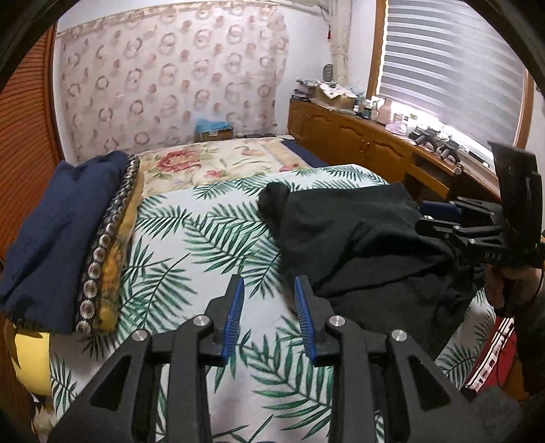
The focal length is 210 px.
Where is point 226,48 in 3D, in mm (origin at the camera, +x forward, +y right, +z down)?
(1390, -405, -1650)

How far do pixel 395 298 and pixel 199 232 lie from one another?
0.272 meters

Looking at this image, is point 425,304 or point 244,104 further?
point 244,104

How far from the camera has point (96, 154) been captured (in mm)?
1406

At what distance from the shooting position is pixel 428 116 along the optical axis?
44.67 inches

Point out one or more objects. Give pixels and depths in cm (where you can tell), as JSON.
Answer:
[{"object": "palm-leaf bedsheet", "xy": [191, 239], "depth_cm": 27.4}, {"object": "black garment", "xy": [354, 249], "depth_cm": 24.0}, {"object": "window blind", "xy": [453, 68]}, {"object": "wooden cabinet", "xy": [358, 143], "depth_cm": 141.8}]

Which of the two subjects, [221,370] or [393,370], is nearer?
[393,370]

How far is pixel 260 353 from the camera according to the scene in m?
0.169

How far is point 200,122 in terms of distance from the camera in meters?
1.761

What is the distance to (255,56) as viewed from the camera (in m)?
1.533

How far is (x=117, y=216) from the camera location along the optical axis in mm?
206

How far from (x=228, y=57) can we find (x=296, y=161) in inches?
53.16

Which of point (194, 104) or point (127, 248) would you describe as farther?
point (194, 104)

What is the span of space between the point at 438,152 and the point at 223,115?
188.4 centimetres

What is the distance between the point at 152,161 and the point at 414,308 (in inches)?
52.83

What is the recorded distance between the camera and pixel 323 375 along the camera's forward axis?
15.3cm

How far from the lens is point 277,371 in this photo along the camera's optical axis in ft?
0.512

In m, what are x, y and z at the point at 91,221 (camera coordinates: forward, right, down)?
(0.158, -0.185, -0.005)
